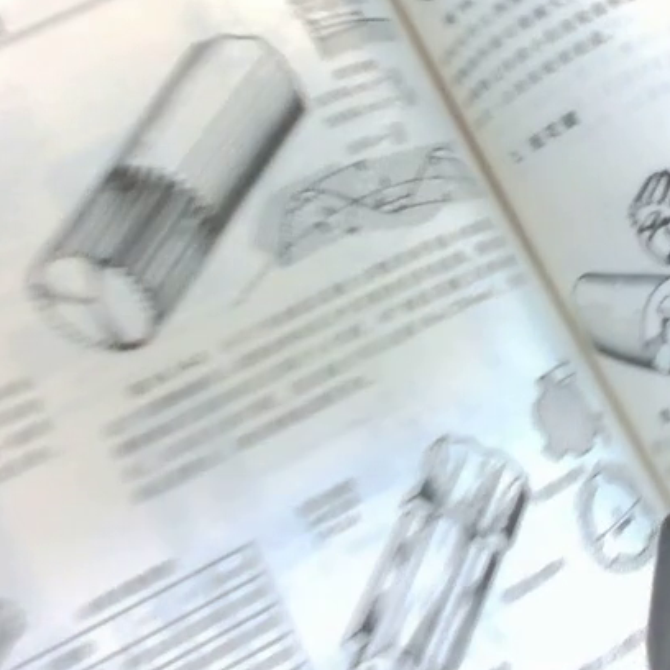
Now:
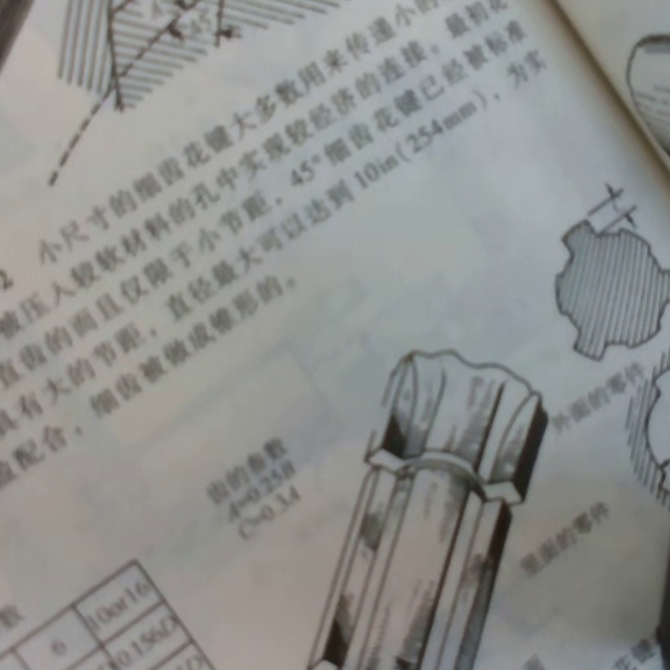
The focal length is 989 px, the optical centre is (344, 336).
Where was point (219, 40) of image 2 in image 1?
[346, 234]
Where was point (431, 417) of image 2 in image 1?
[454, 481]
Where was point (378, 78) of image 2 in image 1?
[436, 268]
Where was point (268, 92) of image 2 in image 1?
[371, 266]
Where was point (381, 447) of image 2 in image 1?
[416, 497]
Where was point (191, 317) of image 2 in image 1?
[307, 395]
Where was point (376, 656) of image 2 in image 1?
[400, 633]
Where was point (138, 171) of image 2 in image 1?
[289, 302]
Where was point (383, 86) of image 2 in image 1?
[438, 273]
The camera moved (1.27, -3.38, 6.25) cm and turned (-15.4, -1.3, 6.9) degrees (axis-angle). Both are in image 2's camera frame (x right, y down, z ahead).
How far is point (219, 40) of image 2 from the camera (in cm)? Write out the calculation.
In image 1: (346, 234)
Lens distortion: small
Corrected for the turn = (346, 234) rotated by (15.4, 1.3, -6.9) degrees = (340, -50)
Parallax in x = 340 − 219 = 121 px
Pixels from centre = 340 − 344 = -4 px
Depth = (focal length × move right − pixels from centre × move ahead) ÷ parallax = (989 × 1.27 − (-4) × 6.25) ÷ 121 = (1256.03 − (-25)) ÷ 121 = 1281.03 ÷ 121 = 10.6 cm
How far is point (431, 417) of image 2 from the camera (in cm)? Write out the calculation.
In image 1: (454, 481)
Lens distortion: small
Corrected for the turn = (454, 481) rotated by (15.4, 1.3, -6.9) degrees = (477, 198)
Parallax in y = 198 − 417 = -219 px
Pixels from centre = 198 − 336 = -138 px
Depth = (focal length × move down − pixels from centre × move ahead) ÷ parallax = (989 × (-3.38) − (-138) × 6.25) ÷ (-219) = (-3342.82 − (-862.5)) ÷ (-219) = -2480.32 ÷ (-219) = 11.3 cm
